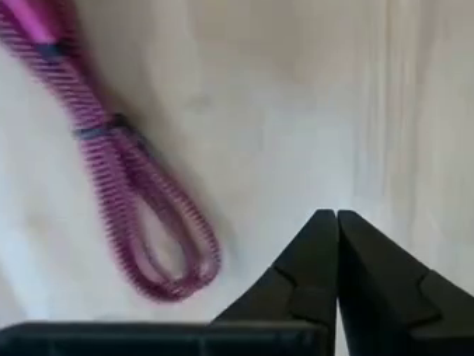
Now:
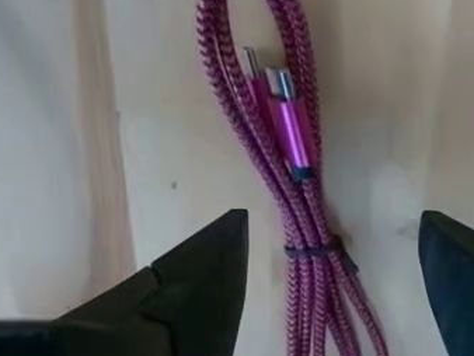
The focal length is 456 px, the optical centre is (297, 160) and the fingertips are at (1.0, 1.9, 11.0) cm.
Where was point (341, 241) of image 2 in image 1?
[128, 120]
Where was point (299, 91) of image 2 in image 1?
out of view
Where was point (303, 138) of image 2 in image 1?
[44, 13]
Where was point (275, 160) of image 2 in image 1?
[22, 41]
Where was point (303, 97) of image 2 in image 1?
out of view
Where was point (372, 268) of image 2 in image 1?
[173, 146]
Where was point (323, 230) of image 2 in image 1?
[99, 110]
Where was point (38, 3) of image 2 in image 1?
out of view
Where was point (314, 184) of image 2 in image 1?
[75, 63]
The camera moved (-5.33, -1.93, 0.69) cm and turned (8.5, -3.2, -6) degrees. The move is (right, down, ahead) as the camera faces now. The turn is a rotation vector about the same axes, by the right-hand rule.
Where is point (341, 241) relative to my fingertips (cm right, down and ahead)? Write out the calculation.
Same point in image 1: (128, 120)
Lens distortion: small
Without the rotation = (128, 120) rotated by (-8.5, 3.2, 6) degrees = (159, 172)
Parallax in x = 159 - 341 = -182 px
Pixels from centre = 159 - 297 = -138 px
Depth = (focal length × move right - pixels from centre × move ahead) / parallax = (456 × (-5.33) - (-138) × 0.69) / (-182) = (-2430.48 - (-95.22)) / (-182) = -2335.26 / (-182) = 12.8 cm
Right of the camera = (x - centre x) × depth / focal length = (341 - 297) × 12.8 / 456 = 1.2 cm
Down from the camera = (y - centre y) × depth / focal length = (241 - 160) × 12.8 / 456 = 2.3 cm
Offset = (right, down, depth) - fingertips = (1.2, 2.3, 12.8) - (1.0, 1.9, 11.0) = (0.2, 0.4, 1.8) cm
Between the fingers? no
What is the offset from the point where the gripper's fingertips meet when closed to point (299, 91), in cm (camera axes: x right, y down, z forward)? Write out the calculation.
Same point in image 1: out of view, so can't triangulate
Depth ≈ 10.9 cm
Right of the camera = (x - centre x) × depth / focal length = (299 - 297) × 10.9 / 456 = 0.0 cm
Down from the camera = (y - centre y) × depth / focal length = (91 - 160) × 10.9 / 456 = -1.6 cm
Offset = (right, down, depth) - fingertips = (0.0, -1.6, 10.9) - (1.0, 1.9, 11.0) = (-1.0, -3.5, -0.1) cm
Between the fingers? no
